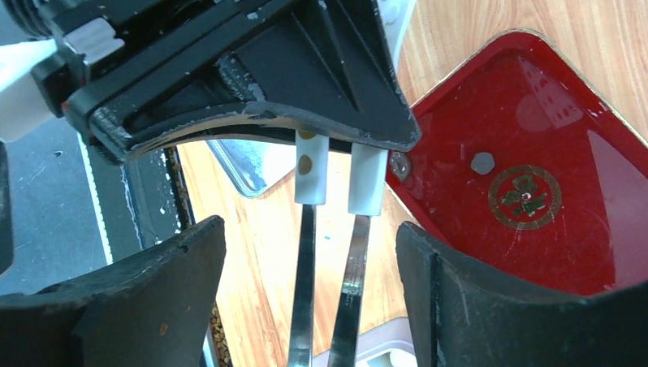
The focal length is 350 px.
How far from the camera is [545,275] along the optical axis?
29.4 centimetres

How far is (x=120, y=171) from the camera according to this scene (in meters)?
0.434

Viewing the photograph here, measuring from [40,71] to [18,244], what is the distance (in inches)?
22.65

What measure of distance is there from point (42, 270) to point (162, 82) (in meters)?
0.570

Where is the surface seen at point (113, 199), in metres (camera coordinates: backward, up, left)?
(-0.442, -0.020, 0.270)

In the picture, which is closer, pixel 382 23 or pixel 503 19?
pixel 382 23

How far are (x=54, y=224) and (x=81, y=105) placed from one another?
519mm

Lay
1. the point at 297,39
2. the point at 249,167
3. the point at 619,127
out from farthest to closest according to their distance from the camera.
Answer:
the point at 249,167 > the point at 619,127 > the point at 297,39

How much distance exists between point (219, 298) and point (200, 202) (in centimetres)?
11.4

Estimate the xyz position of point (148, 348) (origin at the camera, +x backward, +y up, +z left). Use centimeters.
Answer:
(-8.4, -4.0, 4.3)

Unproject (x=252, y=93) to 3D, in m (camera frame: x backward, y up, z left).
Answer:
(-0.104, 0.027, 0.022)

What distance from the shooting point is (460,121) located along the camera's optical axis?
0.304 meters

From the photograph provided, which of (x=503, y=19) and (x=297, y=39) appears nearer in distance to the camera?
(x=297, y=39)

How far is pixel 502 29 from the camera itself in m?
0.291

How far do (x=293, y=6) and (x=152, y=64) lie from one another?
52 mm

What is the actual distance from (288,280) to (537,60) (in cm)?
30.9

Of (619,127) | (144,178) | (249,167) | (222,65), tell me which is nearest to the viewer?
(222,65)

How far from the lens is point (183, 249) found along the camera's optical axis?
106 millimetres

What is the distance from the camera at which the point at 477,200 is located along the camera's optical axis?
0.305 metres

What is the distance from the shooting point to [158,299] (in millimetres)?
89

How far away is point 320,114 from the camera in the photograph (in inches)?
4.94

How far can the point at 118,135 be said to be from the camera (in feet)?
0.271

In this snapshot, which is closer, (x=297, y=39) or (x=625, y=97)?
(x=297, y=39)
